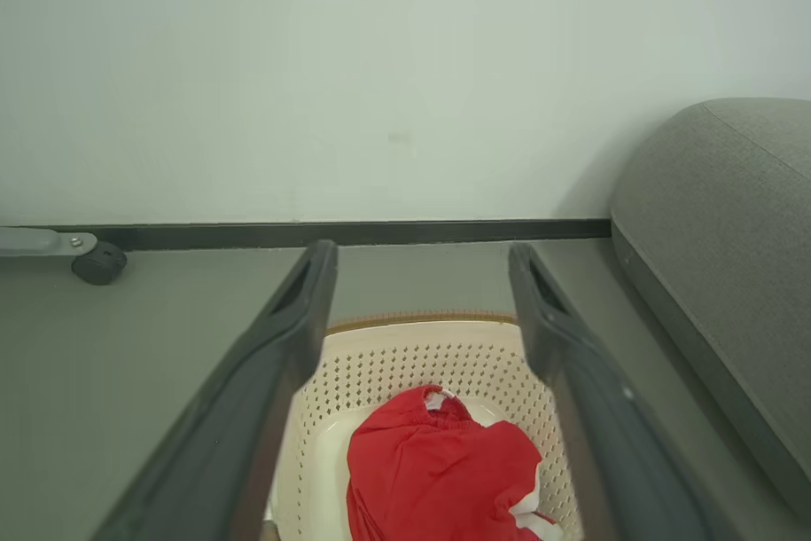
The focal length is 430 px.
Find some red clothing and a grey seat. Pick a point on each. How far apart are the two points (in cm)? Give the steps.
Red clothing: at (441, 471), depth ≈ 44.4 cm
Grey seat: at (800, 205), depth ≈ 44.0 cm
Offset in the image plane ≈ 47.5 cm
Depth offset = 44.4 − 44.0 = 0.4 cm
Distance = √(offset in the image plane² + depth offset²) = √(47.5² + 0.4²) = 47.5 cm
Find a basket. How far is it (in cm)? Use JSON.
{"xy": [383, 360], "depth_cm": 48.2}
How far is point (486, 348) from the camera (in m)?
0.496
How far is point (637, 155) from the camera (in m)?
0.663
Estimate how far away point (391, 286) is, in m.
0.676
